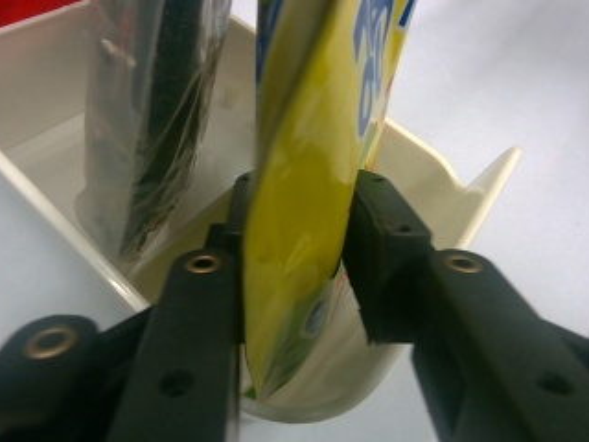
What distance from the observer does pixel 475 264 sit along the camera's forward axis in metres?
0.076

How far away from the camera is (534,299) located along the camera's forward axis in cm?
21.1

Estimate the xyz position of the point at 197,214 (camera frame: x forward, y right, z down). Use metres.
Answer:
(0.199, -0.049, -0.003)

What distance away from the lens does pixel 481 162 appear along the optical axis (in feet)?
0.856

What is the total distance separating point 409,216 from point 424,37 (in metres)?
0.300

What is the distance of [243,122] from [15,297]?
14.7cm

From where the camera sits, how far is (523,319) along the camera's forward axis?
0.201ft

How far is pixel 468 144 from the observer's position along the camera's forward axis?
0.269 meters

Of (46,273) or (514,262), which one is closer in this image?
(46,273)

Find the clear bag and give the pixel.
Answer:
[150,118]

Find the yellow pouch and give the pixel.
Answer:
(308, 185)

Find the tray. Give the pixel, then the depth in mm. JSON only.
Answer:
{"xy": [11, 91], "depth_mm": 179}

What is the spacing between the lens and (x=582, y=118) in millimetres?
310

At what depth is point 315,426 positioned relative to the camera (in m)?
0.159

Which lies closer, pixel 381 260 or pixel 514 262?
pixel 381 260

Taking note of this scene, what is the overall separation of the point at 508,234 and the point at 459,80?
13.9cm

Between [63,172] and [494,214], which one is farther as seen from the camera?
[494,214]

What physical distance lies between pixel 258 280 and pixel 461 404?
40 mm

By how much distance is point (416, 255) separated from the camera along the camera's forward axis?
0.264 ft

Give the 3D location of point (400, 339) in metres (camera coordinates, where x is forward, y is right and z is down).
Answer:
(0.086, 0.023, 0.025)
